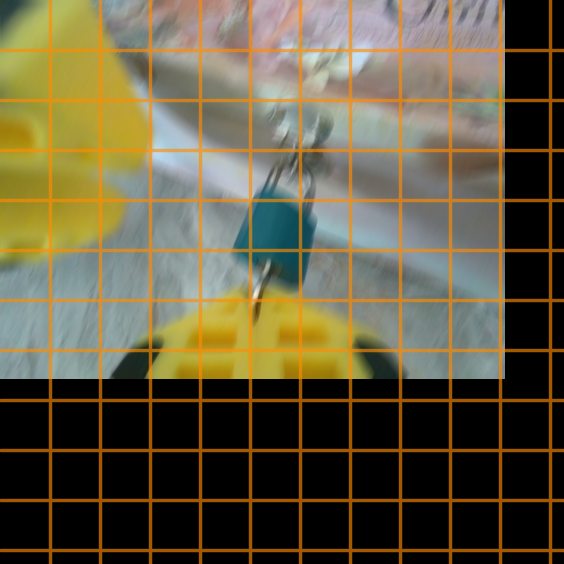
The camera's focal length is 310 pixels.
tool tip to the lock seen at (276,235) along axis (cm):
0.7
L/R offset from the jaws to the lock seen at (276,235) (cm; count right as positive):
0.6
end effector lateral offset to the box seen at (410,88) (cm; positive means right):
4.8
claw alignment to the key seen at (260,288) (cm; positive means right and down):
[0.1, -0.9]
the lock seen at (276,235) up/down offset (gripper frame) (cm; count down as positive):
-2.1
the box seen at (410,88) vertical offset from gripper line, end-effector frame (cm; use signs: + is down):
-6.0
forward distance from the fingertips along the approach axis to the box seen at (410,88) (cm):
3.0
